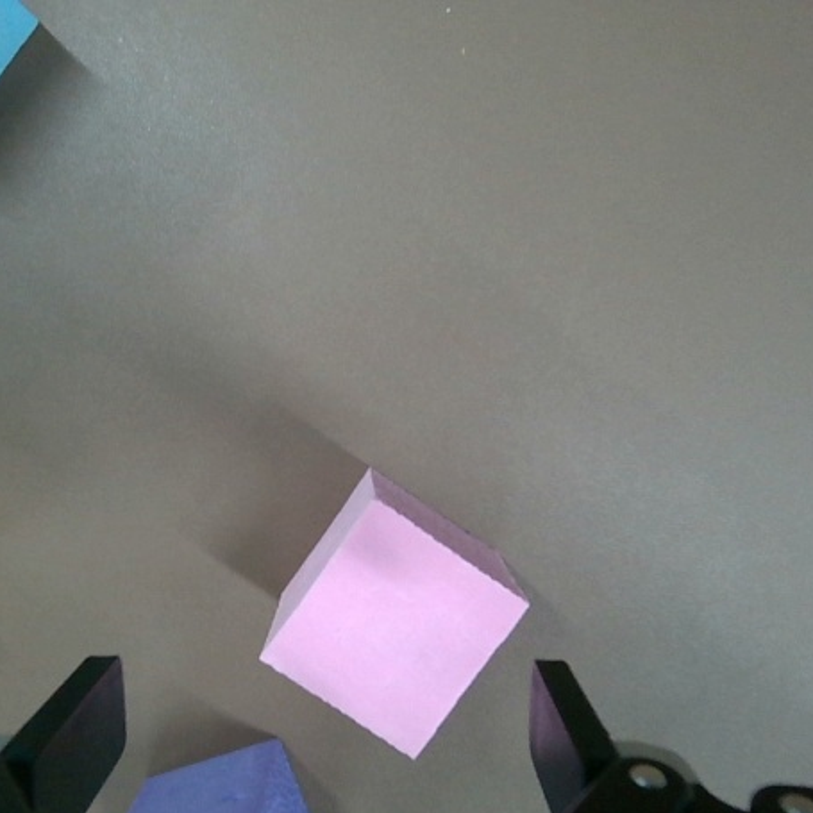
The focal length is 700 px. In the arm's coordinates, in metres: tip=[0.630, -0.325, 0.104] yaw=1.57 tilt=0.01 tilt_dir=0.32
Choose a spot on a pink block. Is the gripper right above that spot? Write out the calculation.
Pink block: pixel (397, 608)
Where the gripper would land: (336, 621)
Offset right in the image ≈ 0.019 m
Offset up in the image ≈ 0.004 m
Image right, in the arm's axes = (cos(yaw), sin(yaw)) = (cos(1.57), sin(1.57)) = (0.001, 1.000)
Image up, in the arm's axes = (-sin(yaw), cos(yaw)) = (-1.000, 0.001)
Move = offset right × image right + offset up × image up = 0.019 × (0.001, 1.000) + 0.004 × (-1.000, 0.001) = (-0.004, 0.019) m
New position = tip + move = (0.630, -0.325) + (-0.004, 0.019) = (0.626, -0.306) m
Distance to move = √((-0.004)² + 0.019²) = 0.019 m
Lined up (within 0.02 m)? 0.019 < 0.02, so yes
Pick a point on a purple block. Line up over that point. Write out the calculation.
Purple block: pixel (234, 804)
Where the gripper would land: (336, 621)
Offset right in the image ≈ -0.040 m
Offset up in the image ≈ -0.078 m
Image right, in the arm's axes = (cos(yaw), sin(yaw)) = (cos(1.57), sin(1.57)) = (0.001, 1.000)
Image up, in the arm's axes = (-sin(yaw), cos(yaw)) = (-1.000, 0.001)
Move = offset right × image right + offset up × image up = -0.040 × (0.001, 1.000) + (-0.078) × (-1.000, 0.001) = (0.078, -0.040) m
New position = tip + move = (0.630, -0.325) + (0.078, -0.040) = (0.708, -0.365) m
Distance to move = √(0.078² + (-0.040)²) = 0.088 m
Lined up before moving (within 0.02 m)? 0.088 ≥ 0.02, so no
